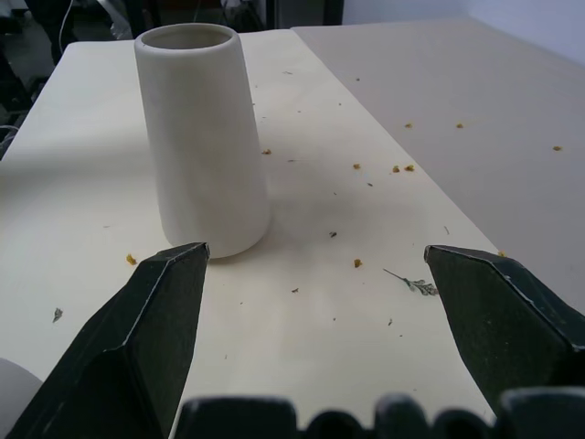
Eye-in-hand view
(1) What's the distance to the surface at (162, 111) from the camera position?
Solution: Roughly 18.8cm
(2) How far is the surface at (360, 218) away from the surface at (171, 388)?
Solution: Roughly 24.1cm
(3) depth of the surface at (356, 234)
Solution: Roughly 28.2cm
(4) Which is closest to the camera between the surface at (171, 388) and the surface at (152, 119)?
Solution: The surface at (171, 388)
(5) Find the distance between the surface at (161, 295) and the camera.
Solution: Roughly 6.9cm
(6) What distance separates the surface at (197, 273) from the camera?
Solution: Roughly 9.5cm
(7) Is the surface at (360, 218) more than 60cm from where the picture was taken? Answer yes or no.
Solution: No
